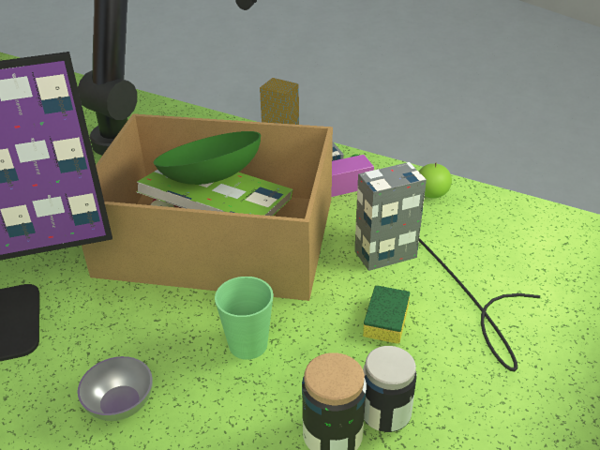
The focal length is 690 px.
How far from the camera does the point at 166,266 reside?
118.2 centimetres

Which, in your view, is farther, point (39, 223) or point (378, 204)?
point (378, 204)

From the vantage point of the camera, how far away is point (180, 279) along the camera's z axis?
119.6cm

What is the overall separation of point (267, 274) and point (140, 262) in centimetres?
22.6

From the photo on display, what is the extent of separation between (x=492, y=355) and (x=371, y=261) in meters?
0.266

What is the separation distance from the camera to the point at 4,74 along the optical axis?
89.2cm

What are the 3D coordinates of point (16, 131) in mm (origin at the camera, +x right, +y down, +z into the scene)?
(-393, -129, 943)

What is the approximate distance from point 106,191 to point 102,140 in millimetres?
337

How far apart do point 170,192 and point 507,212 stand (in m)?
0.661

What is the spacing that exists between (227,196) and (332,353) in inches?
16.34

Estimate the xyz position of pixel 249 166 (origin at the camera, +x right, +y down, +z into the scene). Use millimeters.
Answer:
(-101, -118, 1382)

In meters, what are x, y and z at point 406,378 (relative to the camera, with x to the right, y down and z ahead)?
(0.140, 0.202, 0.906)

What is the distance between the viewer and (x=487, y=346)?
42.93 inches

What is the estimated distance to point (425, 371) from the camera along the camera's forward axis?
41.39 inches

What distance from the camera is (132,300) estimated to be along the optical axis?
3.877 ft

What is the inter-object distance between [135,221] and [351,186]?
0.480 metres

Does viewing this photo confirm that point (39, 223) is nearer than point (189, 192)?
Yes

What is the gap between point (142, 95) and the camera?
1792mm

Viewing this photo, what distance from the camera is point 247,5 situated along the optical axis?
70.50 inches

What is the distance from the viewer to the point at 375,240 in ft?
3.919
